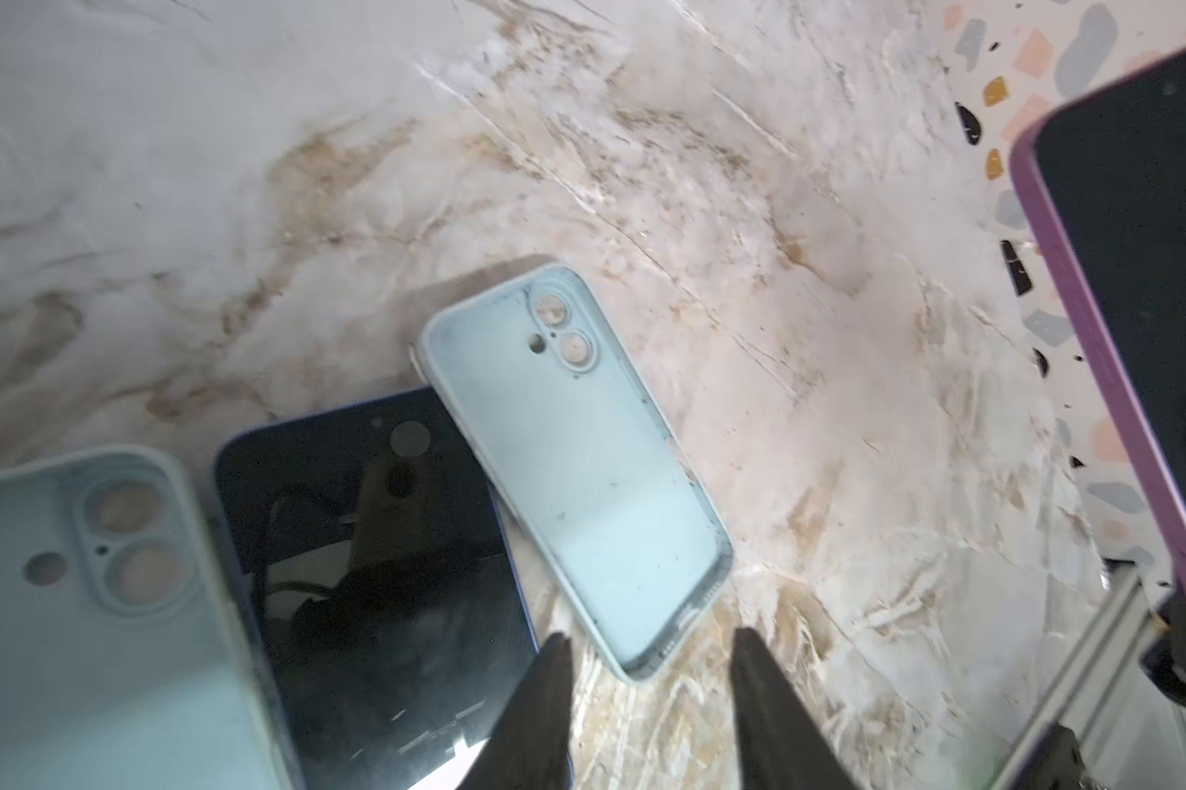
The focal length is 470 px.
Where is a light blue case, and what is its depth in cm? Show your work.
Position in the image: (570, 435)
Endpoints: (482, 293), (690, 624)
Apparent size = sqrt((690 - 482)^2 + (624 - 293)^2) = 391 px
True size: about 15.5 cm
Distance = focal length * true size / apparent size = 470 * 15.5 / 391 = 18.6 cm
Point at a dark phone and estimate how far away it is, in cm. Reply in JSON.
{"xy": [398, 640], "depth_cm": 14.8}
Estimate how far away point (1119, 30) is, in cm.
38.5
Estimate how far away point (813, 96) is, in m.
0.319
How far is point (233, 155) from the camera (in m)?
0.154
